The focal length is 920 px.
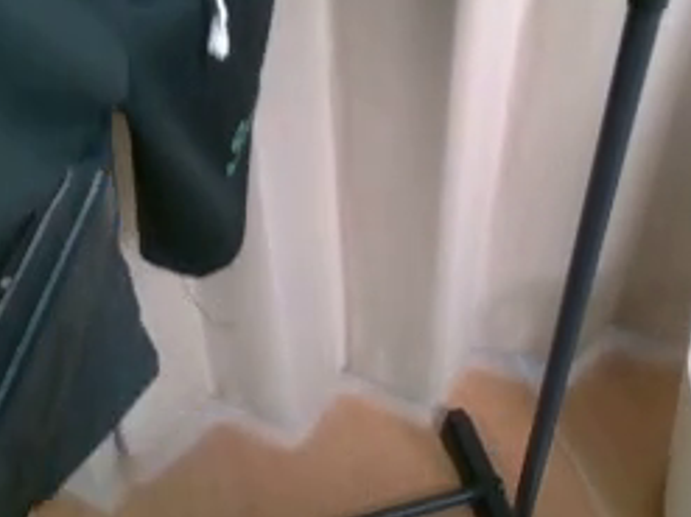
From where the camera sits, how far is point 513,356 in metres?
1.331

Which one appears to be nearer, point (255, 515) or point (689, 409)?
point (689, 409)

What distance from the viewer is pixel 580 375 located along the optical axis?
1353mm

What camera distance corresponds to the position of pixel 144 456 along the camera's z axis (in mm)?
1162

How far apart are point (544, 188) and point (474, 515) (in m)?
0.424

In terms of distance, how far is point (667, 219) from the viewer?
1206mm

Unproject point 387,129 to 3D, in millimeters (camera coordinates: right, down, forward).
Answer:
(44, -137, 967)

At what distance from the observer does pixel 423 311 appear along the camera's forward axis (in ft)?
3.773

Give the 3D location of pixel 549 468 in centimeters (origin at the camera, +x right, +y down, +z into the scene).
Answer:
(27.3, 28.0, 122.8)

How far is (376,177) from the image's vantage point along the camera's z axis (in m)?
1.020

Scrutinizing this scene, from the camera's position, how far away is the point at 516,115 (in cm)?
103.5

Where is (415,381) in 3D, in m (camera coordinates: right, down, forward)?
(0.095, 0.165, 1.249)

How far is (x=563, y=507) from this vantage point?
3.882 ft

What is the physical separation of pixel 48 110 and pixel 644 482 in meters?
1.020

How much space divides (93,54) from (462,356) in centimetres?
93.0

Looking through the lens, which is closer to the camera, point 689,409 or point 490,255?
point 689,409

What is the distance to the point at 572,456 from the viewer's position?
4.072ft

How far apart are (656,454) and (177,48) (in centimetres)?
98.8

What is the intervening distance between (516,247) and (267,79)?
459mm

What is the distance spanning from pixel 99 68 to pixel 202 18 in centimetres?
8.5
